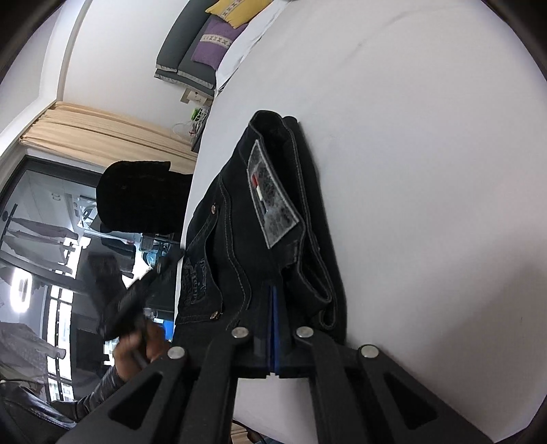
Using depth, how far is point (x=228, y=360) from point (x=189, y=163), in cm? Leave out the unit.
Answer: 193.0
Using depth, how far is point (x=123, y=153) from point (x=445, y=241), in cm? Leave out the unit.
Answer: 196.2
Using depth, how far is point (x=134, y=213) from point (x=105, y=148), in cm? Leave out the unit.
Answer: 75.7
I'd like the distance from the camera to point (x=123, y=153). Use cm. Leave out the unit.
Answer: 133.8
